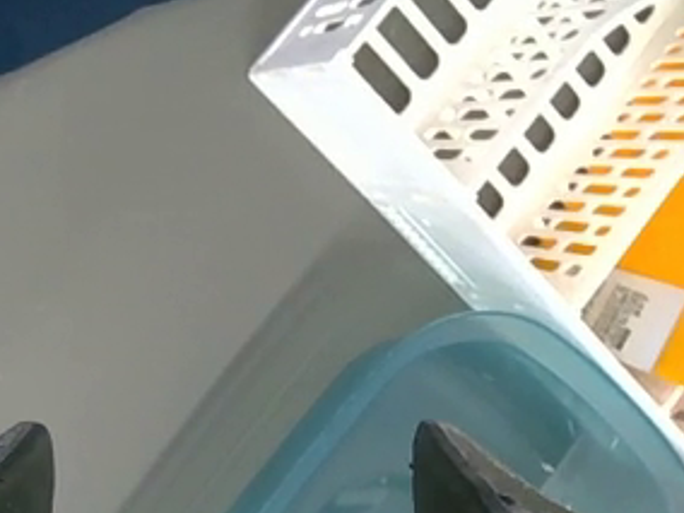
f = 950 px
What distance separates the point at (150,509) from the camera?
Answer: 445 millimetres
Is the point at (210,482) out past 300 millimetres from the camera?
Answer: Yes
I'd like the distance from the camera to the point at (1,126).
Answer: 393 millimetres
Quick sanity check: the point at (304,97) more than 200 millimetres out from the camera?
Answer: Yes
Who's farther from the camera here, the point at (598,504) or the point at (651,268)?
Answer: The point at (598,504)
